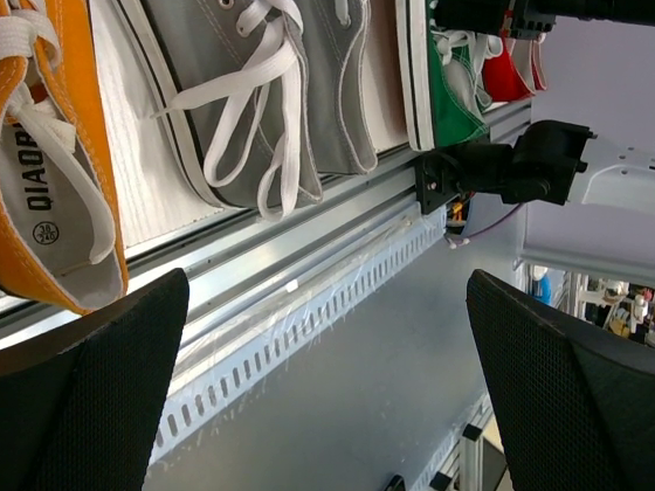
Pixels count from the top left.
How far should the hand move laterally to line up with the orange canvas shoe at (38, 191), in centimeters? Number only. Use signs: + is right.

-13.2

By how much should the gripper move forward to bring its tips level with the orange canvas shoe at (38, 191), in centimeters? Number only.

6.3

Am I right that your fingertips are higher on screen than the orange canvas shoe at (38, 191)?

no

